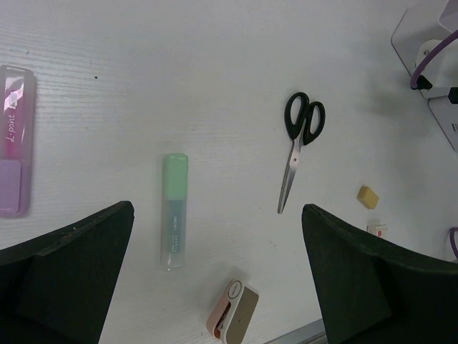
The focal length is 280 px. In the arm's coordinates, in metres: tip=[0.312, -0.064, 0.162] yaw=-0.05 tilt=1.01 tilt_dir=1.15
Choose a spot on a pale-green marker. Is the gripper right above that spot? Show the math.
Pale-green marker: pixel (175, 161)
Where the gripper would land: (147, 196)
Offset right in the image ≈ 0.023 m
Offset up in the image ≈ 0.034 m
Image right, in the arm's axes = (cos(yaw), sin(yaw)) = (cos(-0.05), sin(-0.05)) = (0.999, -0.050)
Image up, in the arm's axes = (-sin(yaw), cos(yaw)) = (0.050, 0.999)
Move = offset right × image right + offset up × image up = 0.023 × (0.999, -0.050) + 0.034 × (0.050, 0.999) = (0.025, 0.033) m
Target = tip + move = (0.312, -0.064) + (0.025, 0.033) = (0.337, -0.031) m
Distance to move = √(0.025² + 0.033²) = 0.041 m
Lined up (within 0.02 m)? 0.041 ≥ 0.02, so no
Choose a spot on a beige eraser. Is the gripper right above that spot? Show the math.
Beige eraser: pixel (368, 197)
Where the gripper would land: (147, 196)
Offset right in the image ≈ 0.327 m
Offset up in the image ≈ -0.007 m
Image right, in the arm's axes = (cos(yaw), sin(yaw)) = (cos(-0.05), sin(-0.05)) = (0.999, -0.050)
Image up, in the arm's axes = (-sin(yaw), cos(yaw)) = (0.050, 0.999)
Move = offset right × image right + offset up × image up = 0.327 × (0.999, -0.050) + (-0.007) × (0.050, 0.999) = (0.326, -0.023) m
Target = tip + move = (0.312, -0.064) + (0.326, -0.023) = (0.638, -0.087) m
Distance to move = √(0.326² + (-0.023)²) = 0.327 m
Lined up (within 0.02 m)? 0.327 ≥ 0.02, so no
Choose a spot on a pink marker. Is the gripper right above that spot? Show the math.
Pink marker: pixel (18, 80)
Where the gripper would land: (147, 196)
Offset right in the image ≈ -0.106 m
Offset up in the image ≈ 0.094 m
Image right, in the arm's axes = (cos(yaw), sin(yaw)) = (cos(-0.05), sin(-0.05)) = (0.999, -0.050)
Image up, in the arm's axes = (-sin(yaw), cos(yaw)) = (0.050, 0.999)
Move = offset right × image right + offset up × image up = -0.106 × (0.999, -0.050) + 0.094 × (0.050, 0.999) = (-0.101, 0.099) m
Target = tip + move = (0.312, -0.064) + (-0.101, 0.099) = (0.211, 0.035) m
Distance to move = √((-0.101)² + 0.099²) = 0.141 m
Lined up (within 0.02 m)? 0.141 ≥ 0.02, so no
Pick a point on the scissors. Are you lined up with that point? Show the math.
Scissors: pixel (299, 132)
Where the gripper would land: (147, 196)
Offset right in the image ≈ 0.188 m
Offset up in the image ≈ 0.079 m
Image right, in the arm's axes = (cos(yaw), sin(yaw)) = (cos(-0.05), sin(-0.05)) = (0.999, -0.050)
Image up, in the arm's axes = (-sin(yaw), cos(yaw)) = (0.050, 0.999)
Move = offset right × image right + offset up × image up = 0.188 × (0.999, -0.050) + 0.079 × (0.050, 0.999) = (0.192, 0.070) m
Target = tip + move = (0.312, -0.064) + (0.192, 0.070) = (0.504, 0.006) m
Distance to move = √(0.192² + 0.070²) = 0.204 m
Lined up (within 0.02 m)? 0.204 ≥ 0.02, so no
